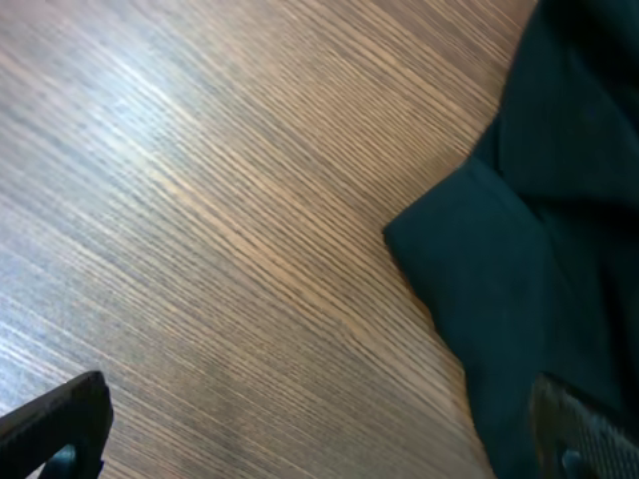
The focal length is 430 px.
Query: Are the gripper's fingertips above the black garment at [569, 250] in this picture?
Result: no
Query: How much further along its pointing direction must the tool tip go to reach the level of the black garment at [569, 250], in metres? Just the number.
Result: 0.118
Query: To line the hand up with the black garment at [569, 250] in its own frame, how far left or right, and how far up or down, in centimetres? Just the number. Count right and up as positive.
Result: (12.2, -2.6)
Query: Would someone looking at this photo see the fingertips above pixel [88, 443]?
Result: yes
